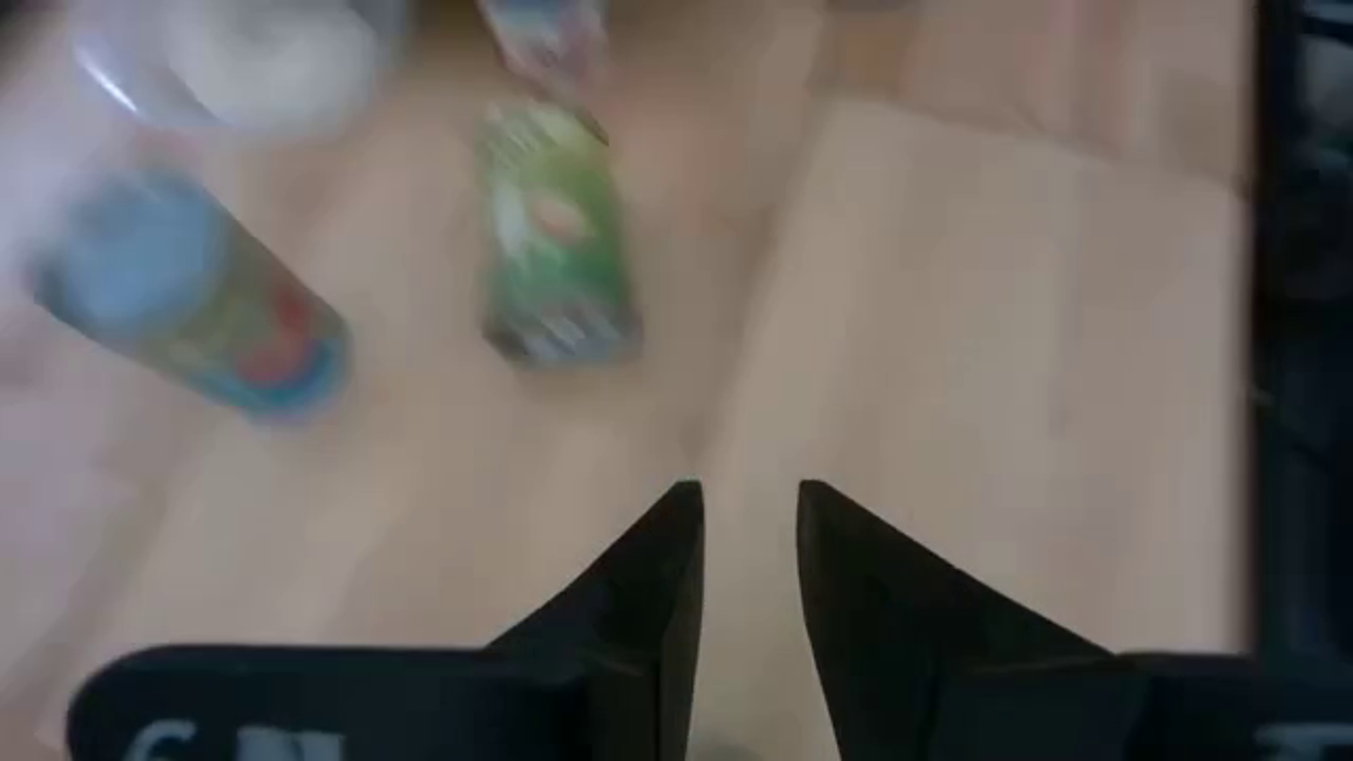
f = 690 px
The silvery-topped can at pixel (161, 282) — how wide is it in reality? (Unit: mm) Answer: Close to 60 millimetres.
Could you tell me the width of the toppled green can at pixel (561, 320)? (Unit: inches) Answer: Approximately 2.2 inches.
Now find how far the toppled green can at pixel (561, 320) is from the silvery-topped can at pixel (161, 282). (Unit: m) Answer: Estimated: 0.143 metres.
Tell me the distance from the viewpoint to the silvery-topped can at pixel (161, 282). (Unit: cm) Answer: Maybe 24.1 centimetres.
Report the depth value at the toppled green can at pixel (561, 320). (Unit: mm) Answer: Maybe 288 millimetres.
